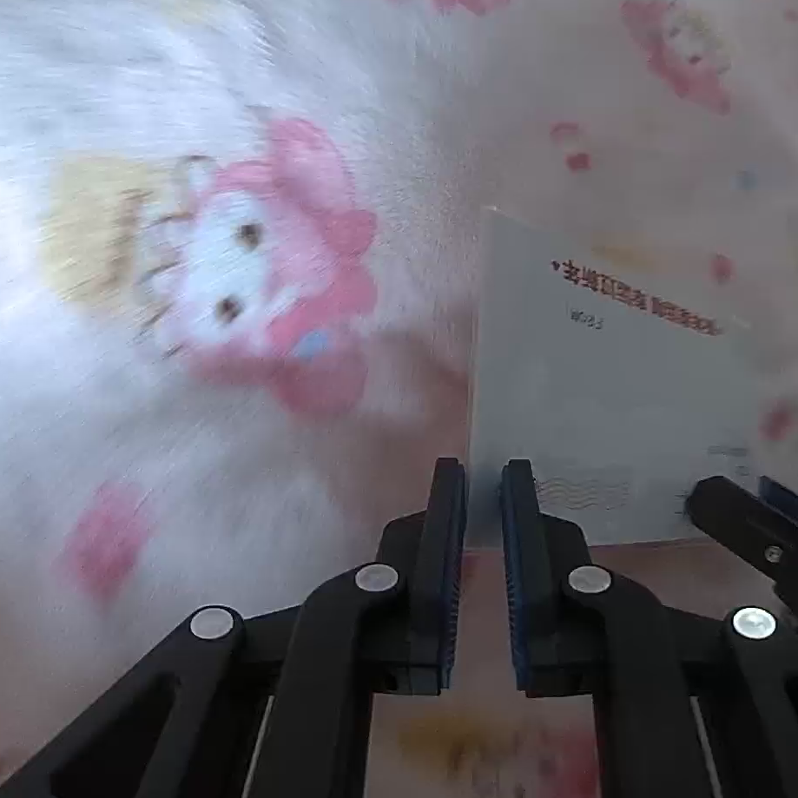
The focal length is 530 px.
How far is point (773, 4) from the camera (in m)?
0.493
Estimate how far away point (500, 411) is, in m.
0.128
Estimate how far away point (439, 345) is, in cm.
16.2
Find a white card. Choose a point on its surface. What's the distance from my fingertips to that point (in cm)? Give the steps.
Where the fingertips would meet: at (475, 479), depth ≈ 13.1 cm
White card: at (612, 379), depth ≈ 14.7 cm
Ahead = object depth − fingertip depth = 14.7 − 13.1 = 1.6 cm
Right of the fingertips ≈ 3.9 cm
Down from the fingertips ≈ -2.4 cm
Straight-line distance = √(ahead² + right² + down²) = √(1.6² + 3.9² + (-2.4)²) = 4.9 cm
